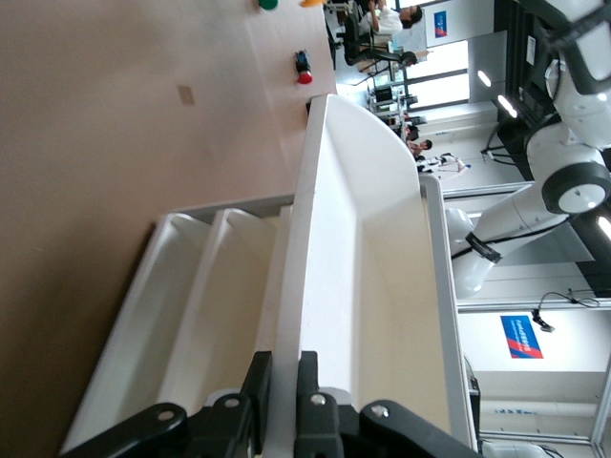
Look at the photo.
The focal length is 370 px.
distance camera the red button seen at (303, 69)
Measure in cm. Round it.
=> Roughly 92 centimeters.
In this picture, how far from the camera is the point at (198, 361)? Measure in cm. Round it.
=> Somewhere near 30 centimeters.
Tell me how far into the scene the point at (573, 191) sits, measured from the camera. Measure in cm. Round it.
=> Depth: 58 centimeters.
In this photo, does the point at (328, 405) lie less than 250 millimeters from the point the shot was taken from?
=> yes
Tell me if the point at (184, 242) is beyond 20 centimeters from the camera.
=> yes
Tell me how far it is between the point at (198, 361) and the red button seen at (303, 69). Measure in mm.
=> The distance is about 812 millimeters.
